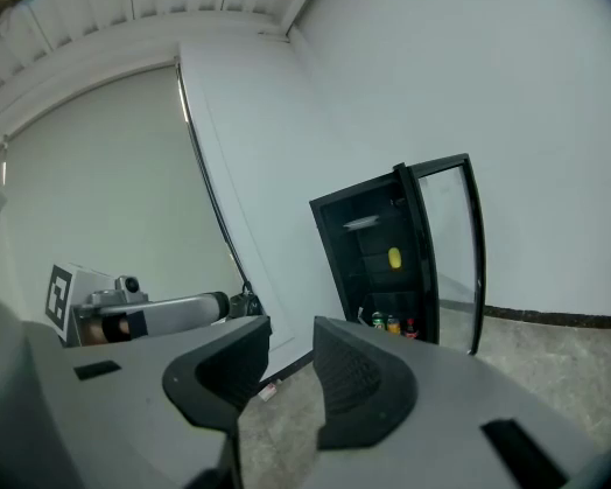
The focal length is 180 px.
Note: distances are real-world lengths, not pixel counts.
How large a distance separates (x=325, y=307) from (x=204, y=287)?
869 millimetres

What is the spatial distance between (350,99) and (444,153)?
785 mm

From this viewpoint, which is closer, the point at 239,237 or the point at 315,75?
the point at 239,237

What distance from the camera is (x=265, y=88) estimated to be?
1004 millimetres

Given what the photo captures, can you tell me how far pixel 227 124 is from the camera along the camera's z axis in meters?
0.91

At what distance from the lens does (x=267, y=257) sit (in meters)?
1.05

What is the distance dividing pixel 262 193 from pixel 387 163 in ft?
2.88

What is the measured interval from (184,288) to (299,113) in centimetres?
150.6

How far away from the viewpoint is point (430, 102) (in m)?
0.70

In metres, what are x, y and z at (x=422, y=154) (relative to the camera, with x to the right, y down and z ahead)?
(0.723, -0.535, 0.893)

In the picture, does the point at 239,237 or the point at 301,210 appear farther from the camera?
the point at 301,210

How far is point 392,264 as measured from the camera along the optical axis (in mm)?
721

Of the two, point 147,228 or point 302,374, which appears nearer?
point 147,228

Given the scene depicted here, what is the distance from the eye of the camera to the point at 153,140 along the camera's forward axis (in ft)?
2.84

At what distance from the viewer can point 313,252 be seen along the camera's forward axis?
1.20 meters

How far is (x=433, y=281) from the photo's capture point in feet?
1.68

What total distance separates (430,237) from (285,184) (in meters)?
0.88

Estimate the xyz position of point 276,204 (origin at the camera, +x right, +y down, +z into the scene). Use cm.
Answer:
(-17.8, -24.7, 107.0)

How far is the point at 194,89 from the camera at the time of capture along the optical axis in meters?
0.79

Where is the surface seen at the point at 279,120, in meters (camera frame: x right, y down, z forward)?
(-0.177, -0.865, 1.059)

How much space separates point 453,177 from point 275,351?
1.36 meters
